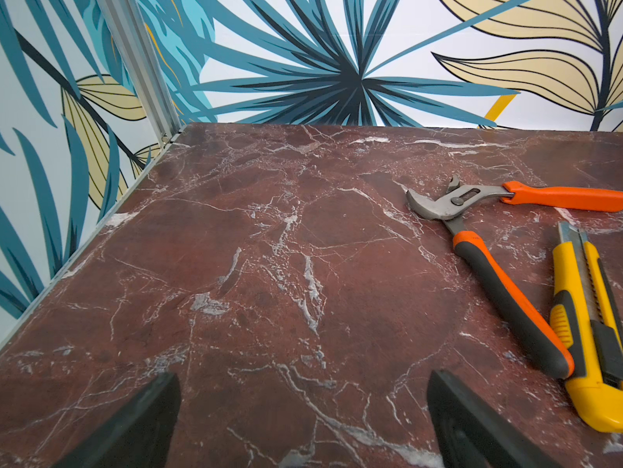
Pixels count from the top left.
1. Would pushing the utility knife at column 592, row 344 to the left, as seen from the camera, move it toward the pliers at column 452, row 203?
yes
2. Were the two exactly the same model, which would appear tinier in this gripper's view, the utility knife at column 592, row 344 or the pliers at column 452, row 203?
the pliers
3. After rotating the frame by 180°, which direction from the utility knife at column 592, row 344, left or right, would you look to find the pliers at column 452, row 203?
right
